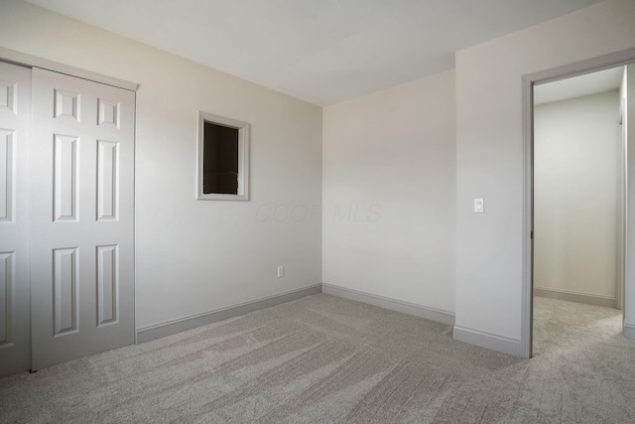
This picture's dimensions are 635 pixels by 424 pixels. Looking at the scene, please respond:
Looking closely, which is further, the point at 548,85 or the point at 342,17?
the point at 548,85

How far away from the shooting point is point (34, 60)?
7.14 feet

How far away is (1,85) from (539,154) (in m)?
5.71

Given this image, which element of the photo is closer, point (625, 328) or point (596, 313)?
point (625, 328)

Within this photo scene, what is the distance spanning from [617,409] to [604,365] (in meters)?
0.64

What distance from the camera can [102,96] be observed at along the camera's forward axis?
2479 millimetres

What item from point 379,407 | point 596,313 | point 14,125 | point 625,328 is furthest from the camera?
point 596,313

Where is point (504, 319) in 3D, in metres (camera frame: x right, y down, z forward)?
(1.55, 0.89, 2.53)

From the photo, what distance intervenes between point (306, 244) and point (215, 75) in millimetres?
2309

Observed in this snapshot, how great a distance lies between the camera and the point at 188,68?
2.99 m

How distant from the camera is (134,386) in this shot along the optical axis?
202cm

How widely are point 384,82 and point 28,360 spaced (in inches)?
161

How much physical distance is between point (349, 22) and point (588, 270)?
4.18m

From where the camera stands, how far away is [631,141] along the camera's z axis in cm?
282

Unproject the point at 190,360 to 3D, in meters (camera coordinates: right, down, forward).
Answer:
(-0.98, 1.15, 2.37)

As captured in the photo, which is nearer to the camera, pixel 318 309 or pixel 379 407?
pixel 379 407

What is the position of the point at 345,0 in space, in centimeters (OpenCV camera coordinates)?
(20, -148, 214)

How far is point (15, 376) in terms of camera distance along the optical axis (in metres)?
2.12

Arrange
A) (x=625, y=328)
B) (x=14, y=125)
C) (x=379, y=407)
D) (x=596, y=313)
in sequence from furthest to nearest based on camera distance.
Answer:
1. (x=596, y=313)
2. (x=625, y=328)
3. (x=14, y=125)
4. (x=379, y=407)

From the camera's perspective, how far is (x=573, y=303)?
12.8ft

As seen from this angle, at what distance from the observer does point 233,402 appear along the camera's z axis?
1.86m

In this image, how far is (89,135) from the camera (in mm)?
2424

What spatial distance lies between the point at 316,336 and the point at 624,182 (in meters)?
3.52
